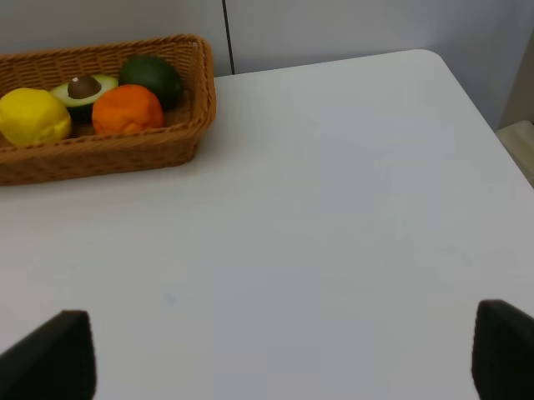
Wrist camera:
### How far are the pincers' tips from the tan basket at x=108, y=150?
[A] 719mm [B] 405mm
[B]

